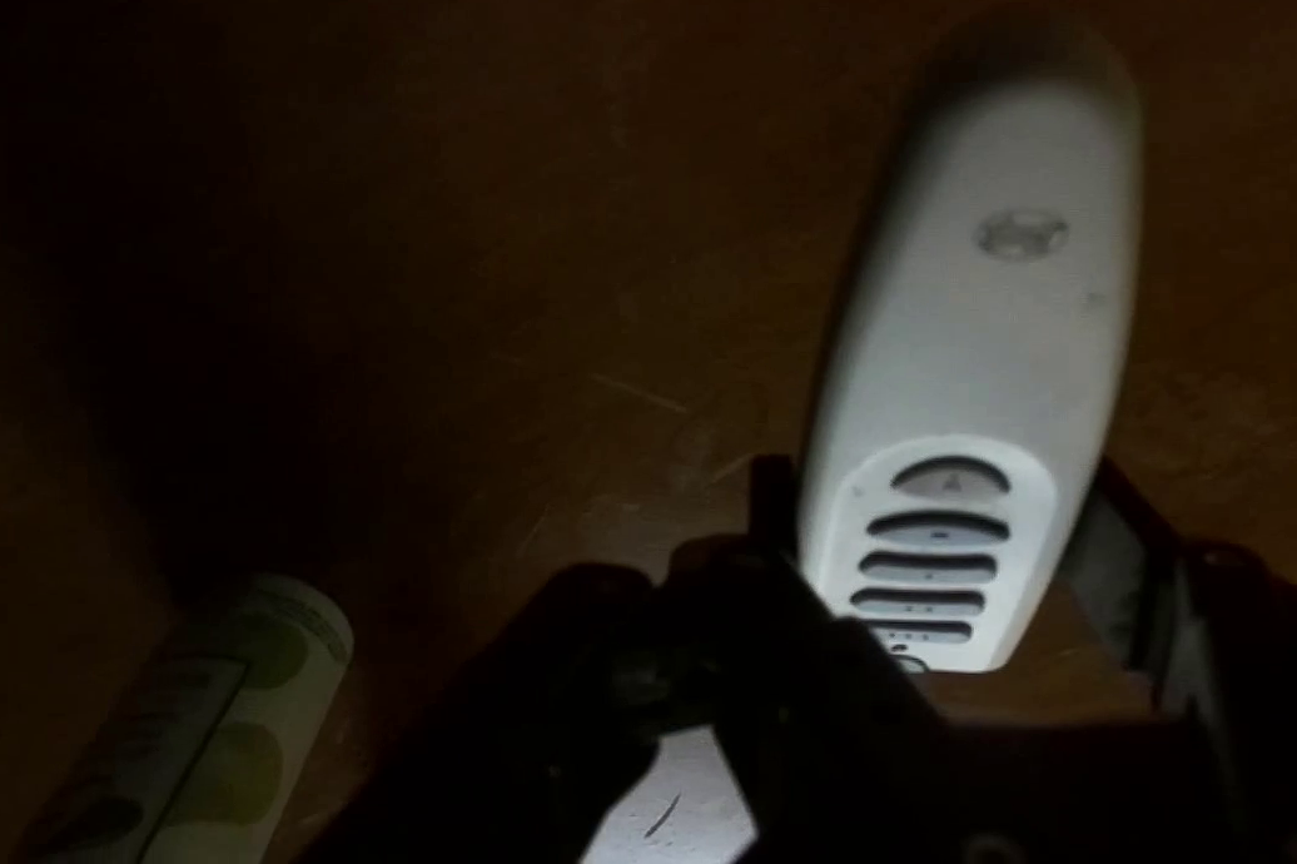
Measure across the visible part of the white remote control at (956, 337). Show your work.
Actual span ≈ 4.1 cm
Opposite edges: (839, 301), (1118, 387)
Span in pixels = sqrt((1118 - 839)^2 + (387 - 301)^2) = 292 px
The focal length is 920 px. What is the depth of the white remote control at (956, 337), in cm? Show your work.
Depth = focal length * actual span / span in pixels = 920 * 4.1 / 292 = 12.9 cm
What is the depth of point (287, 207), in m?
0.246
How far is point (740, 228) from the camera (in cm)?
25.6
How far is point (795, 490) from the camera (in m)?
0.147
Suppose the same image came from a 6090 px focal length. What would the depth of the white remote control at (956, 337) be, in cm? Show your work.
Depth = focal length * actual span / span in pixels = 6090 * 4.1 / 292 = 85.5 cm
